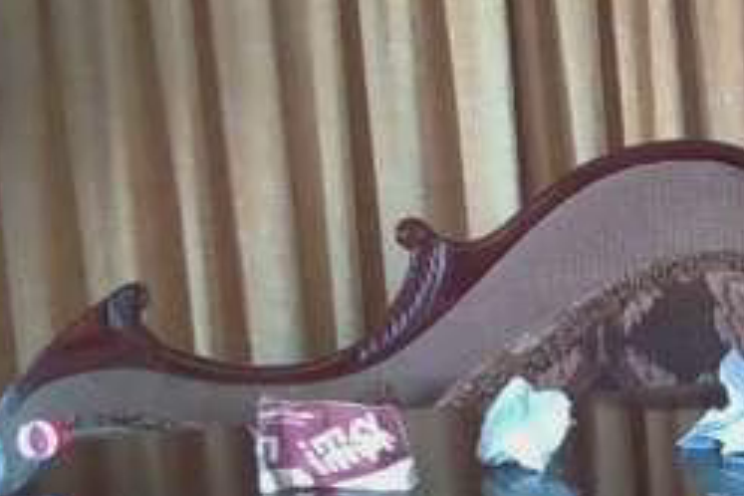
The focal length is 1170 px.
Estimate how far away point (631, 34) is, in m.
2.843
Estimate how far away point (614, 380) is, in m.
2.019
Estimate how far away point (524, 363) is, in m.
2.036
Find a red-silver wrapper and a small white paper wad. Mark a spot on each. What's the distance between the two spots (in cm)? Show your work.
Red-silver wrapper: at (312, 443), depth ≈ 82.1 cm
Small white paper wad: at (524, 425), depth ≈ 84.0 cm
Offset across the image ≈ 14.9 cm
Depth offset = 84.0 − 82.1 = 1.9 cm
Straight-line distance = √(offset across the image² + depth offset²) = √(14.9² + 1.9²) = 15.0 cm
